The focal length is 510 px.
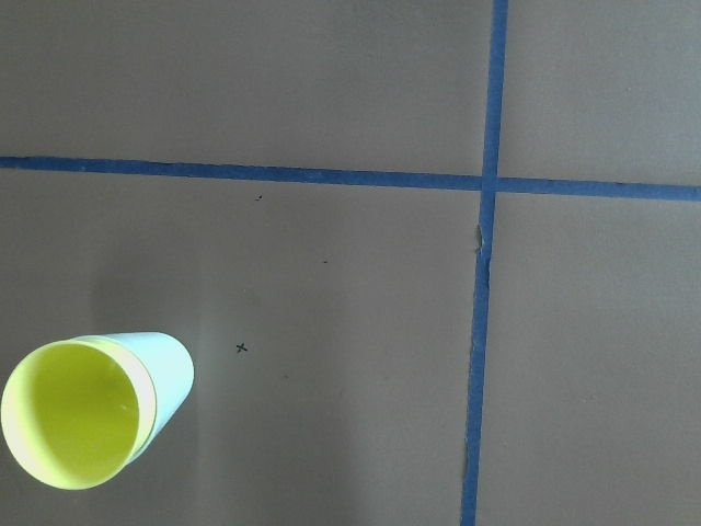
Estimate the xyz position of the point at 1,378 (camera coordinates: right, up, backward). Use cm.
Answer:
(-25.4, -8.5, -36.6)

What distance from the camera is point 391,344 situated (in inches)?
13.79

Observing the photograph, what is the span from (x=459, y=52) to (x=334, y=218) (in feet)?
0.47

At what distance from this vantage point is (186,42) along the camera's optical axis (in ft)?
1.17

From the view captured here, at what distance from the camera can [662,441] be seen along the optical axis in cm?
34.2

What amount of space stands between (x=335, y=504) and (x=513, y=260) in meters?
0.21

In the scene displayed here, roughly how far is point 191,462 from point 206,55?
0.944 feet

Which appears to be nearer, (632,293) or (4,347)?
(632,293)

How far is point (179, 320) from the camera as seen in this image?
1.173 ft

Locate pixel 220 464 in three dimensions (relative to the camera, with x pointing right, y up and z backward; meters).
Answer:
(-0.092, -0.143, -0.357)

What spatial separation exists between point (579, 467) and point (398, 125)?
0.869 feet

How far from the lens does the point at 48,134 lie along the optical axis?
362mm

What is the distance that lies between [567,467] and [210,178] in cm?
31.7

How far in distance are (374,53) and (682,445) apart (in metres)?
0.34

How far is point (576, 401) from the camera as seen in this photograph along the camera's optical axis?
345 millimetres

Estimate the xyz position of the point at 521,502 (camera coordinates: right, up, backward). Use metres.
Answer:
(0.117, -0.165, -0.347)

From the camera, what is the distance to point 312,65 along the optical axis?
352mm

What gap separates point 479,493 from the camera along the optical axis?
13.71 inches

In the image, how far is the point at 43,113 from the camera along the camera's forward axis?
1.188 ft
